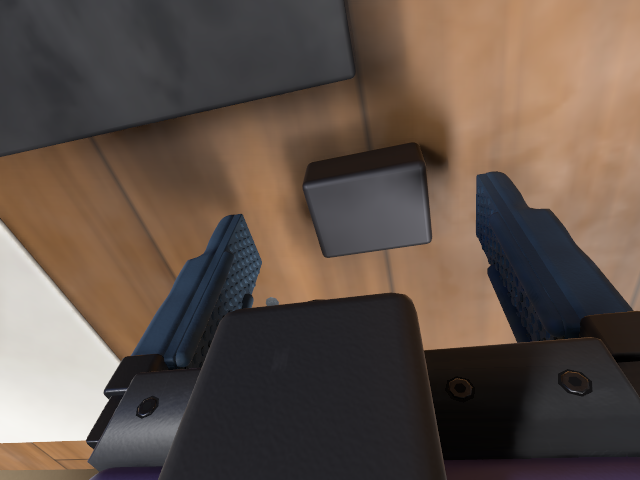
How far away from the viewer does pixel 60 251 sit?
221 millimetres

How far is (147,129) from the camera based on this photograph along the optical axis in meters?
0.172

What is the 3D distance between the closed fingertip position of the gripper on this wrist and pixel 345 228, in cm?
1.0

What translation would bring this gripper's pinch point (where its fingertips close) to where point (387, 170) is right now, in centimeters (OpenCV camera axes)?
(1.1, -2.1, -0.9)

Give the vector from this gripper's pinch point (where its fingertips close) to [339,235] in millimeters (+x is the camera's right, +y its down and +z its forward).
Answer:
(-7, 5, 11)

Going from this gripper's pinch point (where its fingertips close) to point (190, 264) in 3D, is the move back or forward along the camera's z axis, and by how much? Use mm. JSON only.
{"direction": "back", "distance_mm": 24}

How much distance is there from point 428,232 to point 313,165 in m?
0.060

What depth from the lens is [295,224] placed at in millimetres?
196

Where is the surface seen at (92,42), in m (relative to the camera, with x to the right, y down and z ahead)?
(-0.073, -0.064, 0.119)

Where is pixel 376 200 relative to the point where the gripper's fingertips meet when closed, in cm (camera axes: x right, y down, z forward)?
(0.8, -0.9, -0.1)

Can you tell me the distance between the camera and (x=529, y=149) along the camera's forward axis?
0.162m

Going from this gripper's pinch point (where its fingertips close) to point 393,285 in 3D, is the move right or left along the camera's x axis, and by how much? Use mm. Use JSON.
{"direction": "right", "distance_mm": 27}

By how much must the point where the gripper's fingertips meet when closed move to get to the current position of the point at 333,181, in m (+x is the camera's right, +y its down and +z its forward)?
(-0.010, -0.017, -0.004)

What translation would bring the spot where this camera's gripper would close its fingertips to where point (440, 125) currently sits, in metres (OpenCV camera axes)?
(0.036, -0.042, 0.002)

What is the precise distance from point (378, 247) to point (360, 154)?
0.141 feet

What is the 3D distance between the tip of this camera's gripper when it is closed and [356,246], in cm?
1.8

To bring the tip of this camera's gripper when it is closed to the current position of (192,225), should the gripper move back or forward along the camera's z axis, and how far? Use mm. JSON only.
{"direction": "forward", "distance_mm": 45}

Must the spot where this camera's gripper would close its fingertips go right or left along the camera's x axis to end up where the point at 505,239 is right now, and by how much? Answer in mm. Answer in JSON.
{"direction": "right", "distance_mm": 38}

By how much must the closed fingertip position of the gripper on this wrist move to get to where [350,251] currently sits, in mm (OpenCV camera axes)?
(-2, 13, 16)

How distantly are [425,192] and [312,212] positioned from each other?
0.049 metres
